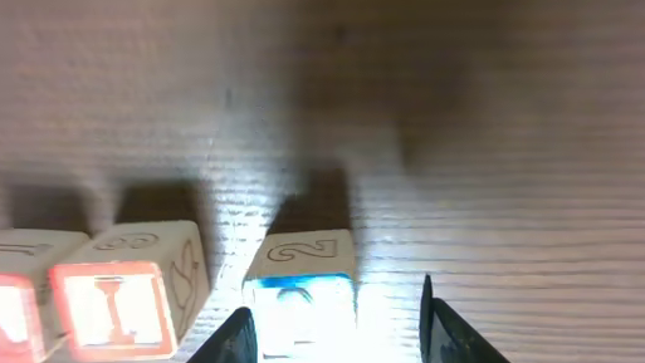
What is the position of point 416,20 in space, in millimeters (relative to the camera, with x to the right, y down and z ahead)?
(27, -46, 116)

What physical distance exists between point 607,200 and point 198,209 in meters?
0.132

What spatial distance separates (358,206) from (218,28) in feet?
0.225

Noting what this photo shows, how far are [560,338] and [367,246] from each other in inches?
3.02

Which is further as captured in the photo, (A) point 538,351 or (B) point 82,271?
(A) point 538,351

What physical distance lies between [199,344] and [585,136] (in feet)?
0.487

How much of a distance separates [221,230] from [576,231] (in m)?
0.116

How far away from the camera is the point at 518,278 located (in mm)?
135

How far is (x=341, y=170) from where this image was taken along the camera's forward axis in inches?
5.09

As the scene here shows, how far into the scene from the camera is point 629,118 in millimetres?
119

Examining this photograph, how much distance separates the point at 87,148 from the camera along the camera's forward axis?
133 millimetres

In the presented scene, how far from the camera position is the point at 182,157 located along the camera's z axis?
132 mm

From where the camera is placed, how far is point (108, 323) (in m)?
0.114

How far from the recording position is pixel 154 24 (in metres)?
0.122

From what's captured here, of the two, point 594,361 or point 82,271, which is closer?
point 82,271

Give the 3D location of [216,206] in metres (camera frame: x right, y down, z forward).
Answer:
(-0.035, 0.008, 0.135)

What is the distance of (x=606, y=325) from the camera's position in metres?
0.137

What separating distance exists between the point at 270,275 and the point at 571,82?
0.337 feet

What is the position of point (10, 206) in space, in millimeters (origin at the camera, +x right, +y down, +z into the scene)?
(-107, 9, 141)

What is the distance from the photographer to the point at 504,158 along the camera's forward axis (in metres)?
0.125
